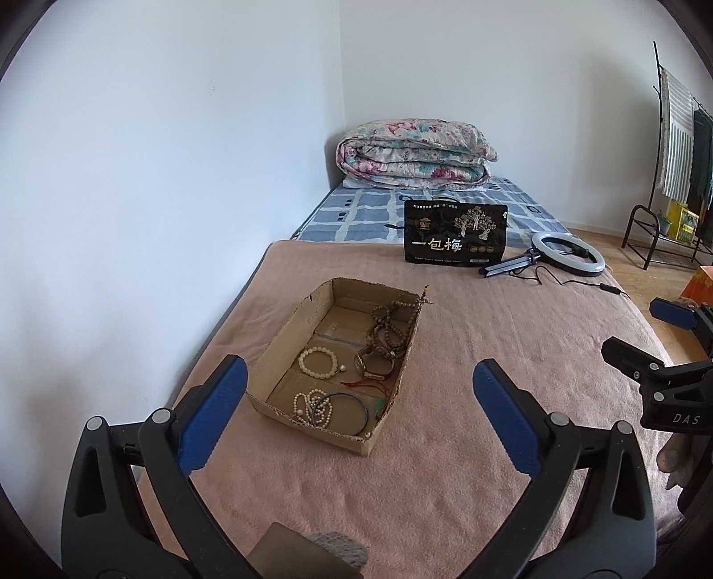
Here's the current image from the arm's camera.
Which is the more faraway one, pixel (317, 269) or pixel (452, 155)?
Pixel (452, 155)

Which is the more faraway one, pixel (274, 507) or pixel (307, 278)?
Pixel (307, 278)

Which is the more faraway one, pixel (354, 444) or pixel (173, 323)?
Pixel (173, 323)

